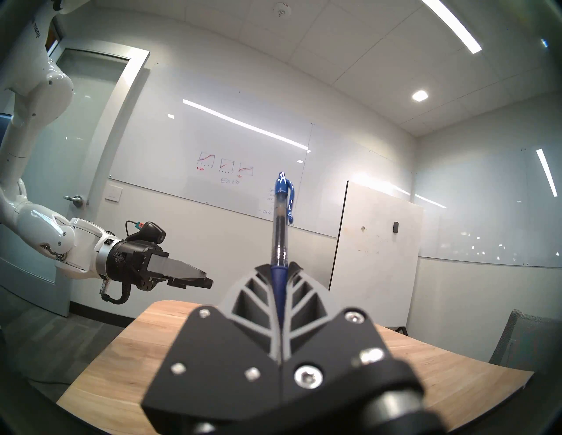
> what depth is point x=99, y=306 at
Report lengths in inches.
That's 60.6 in.
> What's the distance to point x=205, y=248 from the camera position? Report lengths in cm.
Somewhere near 190.6 cm.
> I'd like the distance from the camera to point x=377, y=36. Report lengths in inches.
66.6 in, roughly.
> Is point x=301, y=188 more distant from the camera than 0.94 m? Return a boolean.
true
